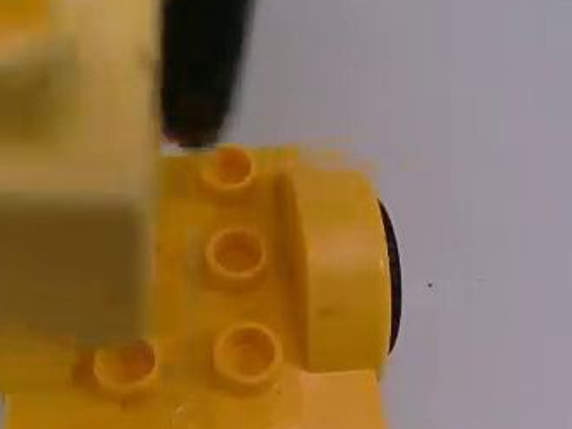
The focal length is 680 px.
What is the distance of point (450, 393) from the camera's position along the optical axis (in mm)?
115

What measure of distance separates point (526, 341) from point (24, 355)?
85 millimetres

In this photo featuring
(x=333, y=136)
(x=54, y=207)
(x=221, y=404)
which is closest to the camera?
(x=54, y=207)

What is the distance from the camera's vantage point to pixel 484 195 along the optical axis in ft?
0.46

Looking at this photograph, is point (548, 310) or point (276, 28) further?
point (276, 28)

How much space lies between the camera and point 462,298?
126mm

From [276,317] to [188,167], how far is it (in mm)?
28

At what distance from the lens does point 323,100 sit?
0.15 meters

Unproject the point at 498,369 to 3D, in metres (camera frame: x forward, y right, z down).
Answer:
(0.118, 0.036, 0.027)

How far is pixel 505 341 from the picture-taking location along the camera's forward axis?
122 millimetres

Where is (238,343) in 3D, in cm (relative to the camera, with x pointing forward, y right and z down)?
(8.9, -0.6, 1.7)

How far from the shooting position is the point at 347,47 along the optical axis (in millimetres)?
163

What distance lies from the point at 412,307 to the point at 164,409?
2.19 inches

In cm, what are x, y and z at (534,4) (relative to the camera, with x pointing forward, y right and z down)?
(17.6, 5.9, -5.0)

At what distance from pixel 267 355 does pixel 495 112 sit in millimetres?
90

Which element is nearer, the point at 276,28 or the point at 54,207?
the point at 54,207

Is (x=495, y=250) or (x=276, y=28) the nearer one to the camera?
(x=495, y=250)

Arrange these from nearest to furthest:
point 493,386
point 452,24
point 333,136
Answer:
point 493,386 → point 333,136 → point 452,24

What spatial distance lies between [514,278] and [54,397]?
3.39 inches

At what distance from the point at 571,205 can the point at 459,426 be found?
0.05 m

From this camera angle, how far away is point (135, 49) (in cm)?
3.7

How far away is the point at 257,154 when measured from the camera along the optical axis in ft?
0.35

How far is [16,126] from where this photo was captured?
0.03 m
